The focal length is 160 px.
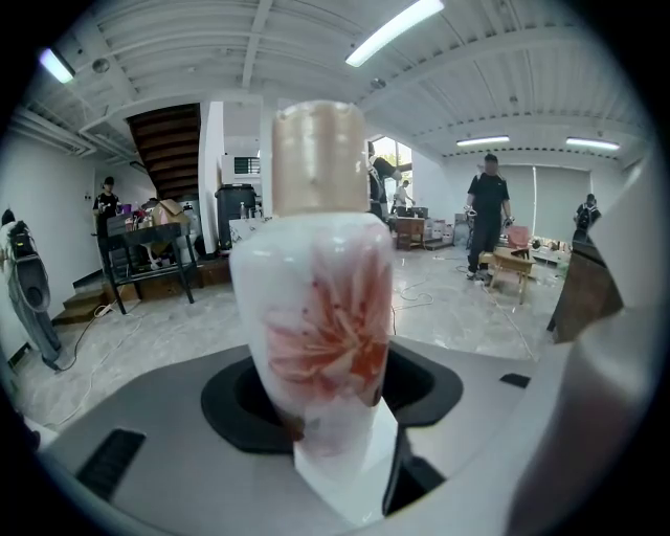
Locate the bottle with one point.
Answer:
(319, 303)

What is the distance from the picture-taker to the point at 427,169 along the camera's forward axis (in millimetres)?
4659

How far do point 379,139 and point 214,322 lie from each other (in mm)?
8373

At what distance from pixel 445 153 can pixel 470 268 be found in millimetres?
4545

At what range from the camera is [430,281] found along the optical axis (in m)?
1.816

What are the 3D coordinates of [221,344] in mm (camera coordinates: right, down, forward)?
(-769, 549, 875)

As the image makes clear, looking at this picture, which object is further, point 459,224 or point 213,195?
point 459,224

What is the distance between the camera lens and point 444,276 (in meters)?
1.911

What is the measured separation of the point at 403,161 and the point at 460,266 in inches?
216.25

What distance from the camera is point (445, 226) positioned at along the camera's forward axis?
13.907ft

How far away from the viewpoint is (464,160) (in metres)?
3.606

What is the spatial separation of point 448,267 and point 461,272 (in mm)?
277

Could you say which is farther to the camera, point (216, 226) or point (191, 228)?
point (216, 226)

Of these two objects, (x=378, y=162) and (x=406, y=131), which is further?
(x=406, y=131)

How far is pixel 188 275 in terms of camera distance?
1.627m

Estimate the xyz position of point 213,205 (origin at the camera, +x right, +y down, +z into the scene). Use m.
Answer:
(-1.897, -0.924, 2.034)

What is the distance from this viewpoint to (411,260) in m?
2.738

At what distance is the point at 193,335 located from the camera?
911 millimetres
